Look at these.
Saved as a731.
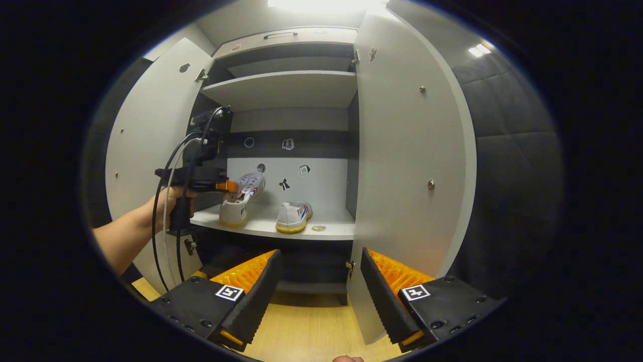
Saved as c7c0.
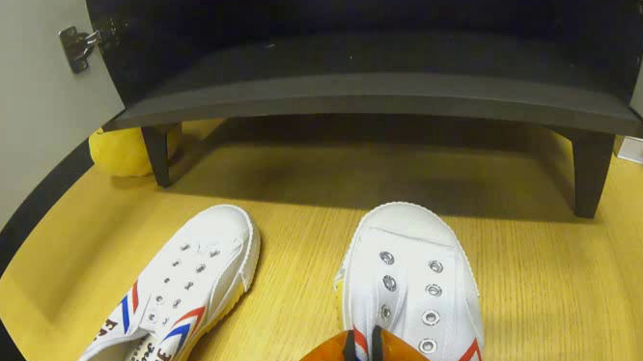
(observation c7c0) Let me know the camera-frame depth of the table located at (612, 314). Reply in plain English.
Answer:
Somewhere near 12.1 cm.
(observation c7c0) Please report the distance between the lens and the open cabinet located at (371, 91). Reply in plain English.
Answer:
Around 17.5 cm.
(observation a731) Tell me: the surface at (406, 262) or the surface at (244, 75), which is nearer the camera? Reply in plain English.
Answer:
The surface at (406, 262) is in front.
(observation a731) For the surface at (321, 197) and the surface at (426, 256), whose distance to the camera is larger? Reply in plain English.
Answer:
It would be the surface at (321, 197).
